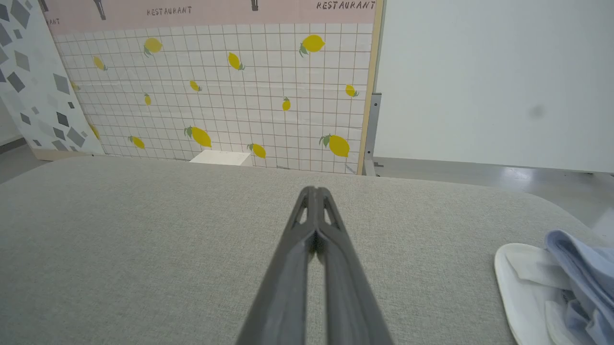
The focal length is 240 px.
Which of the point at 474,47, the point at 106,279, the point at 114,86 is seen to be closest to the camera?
the point at 106,279

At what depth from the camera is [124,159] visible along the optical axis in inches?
21.05

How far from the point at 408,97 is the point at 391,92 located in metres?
0.07

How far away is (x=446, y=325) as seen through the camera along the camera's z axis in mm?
204

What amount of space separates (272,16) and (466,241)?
0.82m

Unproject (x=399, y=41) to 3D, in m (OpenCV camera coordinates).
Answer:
(0.347, -0.490, 0.882)

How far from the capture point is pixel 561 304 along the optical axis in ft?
0.71

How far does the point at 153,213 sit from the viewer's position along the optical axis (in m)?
0.34

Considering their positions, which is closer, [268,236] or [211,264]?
[211,264]

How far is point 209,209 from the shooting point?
0.34 m

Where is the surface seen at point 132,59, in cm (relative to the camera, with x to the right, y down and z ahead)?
(-68.8, -44.2, 91.0)

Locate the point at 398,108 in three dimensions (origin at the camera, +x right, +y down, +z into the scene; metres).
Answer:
(0.389, -0.268, 1.003)

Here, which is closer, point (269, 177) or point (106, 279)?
point (106, 279)

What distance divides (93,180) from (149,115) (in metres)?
0.72

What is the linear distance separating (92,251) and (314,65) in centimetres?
76.4

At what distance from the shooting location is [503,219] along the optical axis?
331 millimetres

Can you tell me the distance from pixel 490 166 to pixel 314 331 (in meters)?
1.22

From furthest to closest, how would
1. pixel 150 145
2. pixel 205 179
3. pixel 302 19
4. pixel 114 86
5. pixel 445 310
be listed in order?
1. pixel 150 145
2. pixel 114 86
3. pixel 302 19
4. pixel 205 179
5. pixel 445 310

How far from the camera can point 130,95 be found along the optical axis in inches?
39.15

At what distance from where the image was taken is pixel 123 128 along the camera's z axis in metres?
1.09

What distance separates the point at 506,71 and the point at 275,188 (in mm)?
1014

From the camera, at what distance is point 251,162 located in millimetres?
1056

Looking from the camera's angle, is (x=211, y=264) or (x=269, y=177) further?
(x=269, y=177)
